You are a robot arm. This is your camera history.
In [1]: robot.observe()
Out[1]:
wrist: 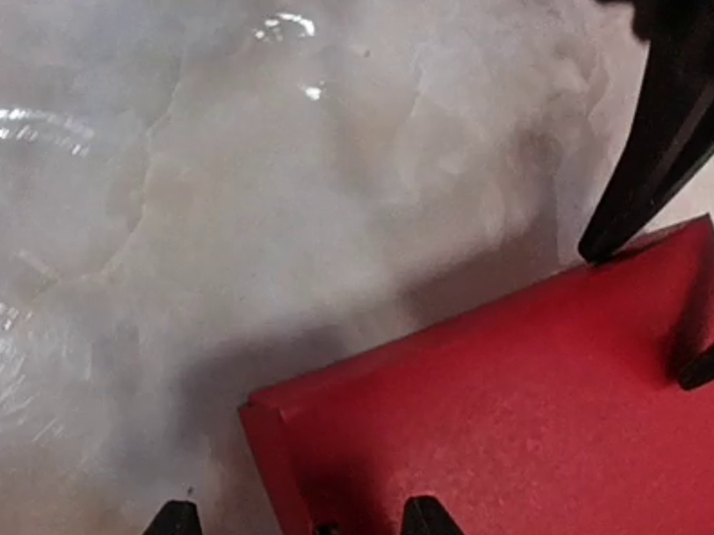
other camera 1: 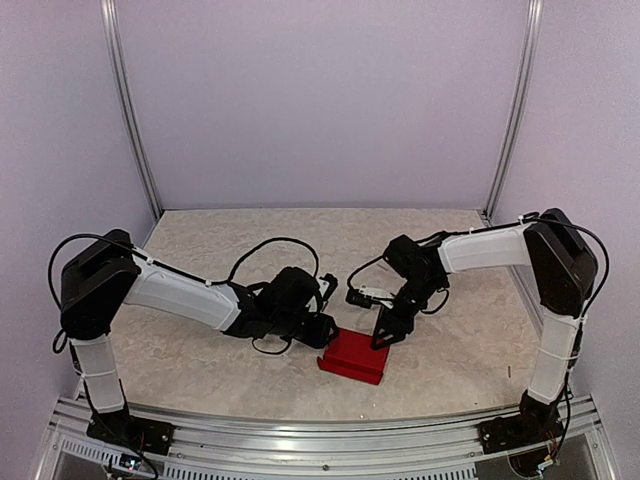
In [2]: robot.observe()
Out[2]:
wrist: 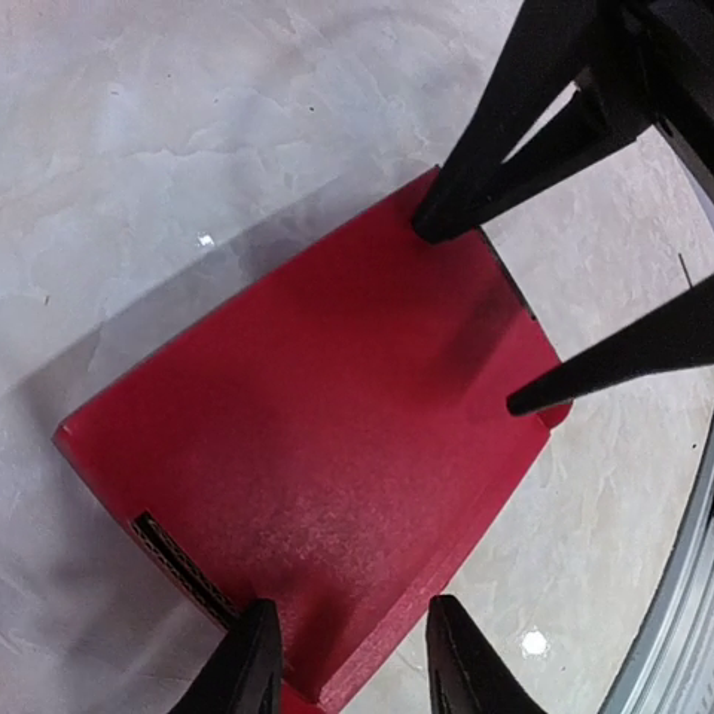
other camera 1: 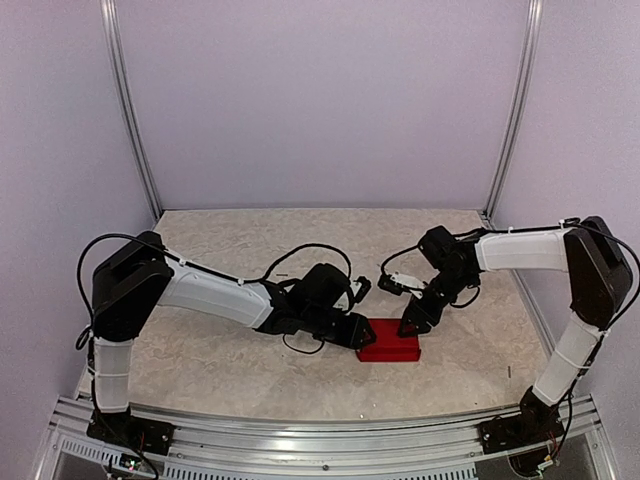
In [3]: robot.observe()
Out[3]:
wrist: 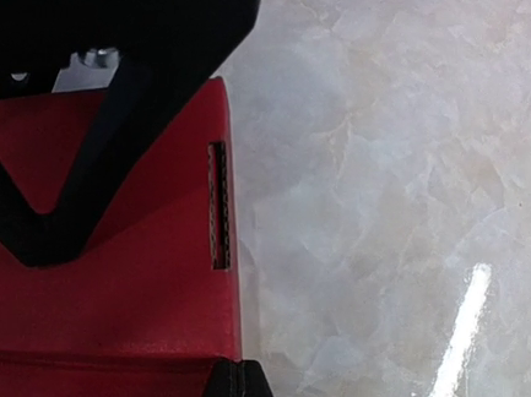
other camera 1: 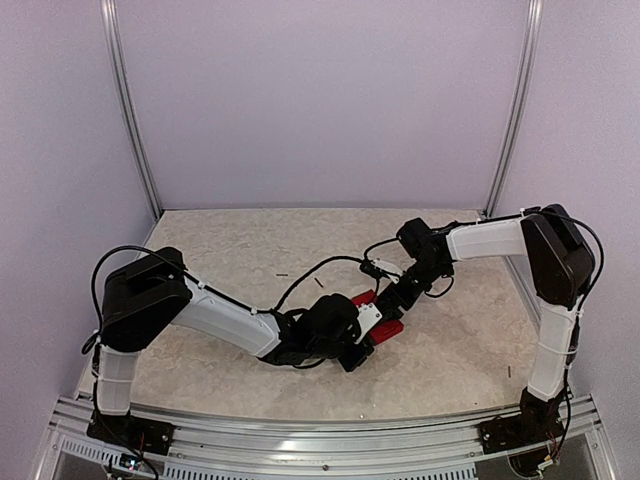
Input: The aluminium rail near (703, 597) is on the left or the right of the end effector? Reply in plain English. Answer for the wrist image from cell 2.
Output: To line up with the aluminium rail near (703, 597), the gripper must shift right.
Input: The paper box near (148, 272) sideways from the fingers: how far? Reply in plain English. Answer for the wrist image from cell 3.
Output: Measured sideways from the fingers, the position of the paper box near (148, 272) is 20 mm to the left.
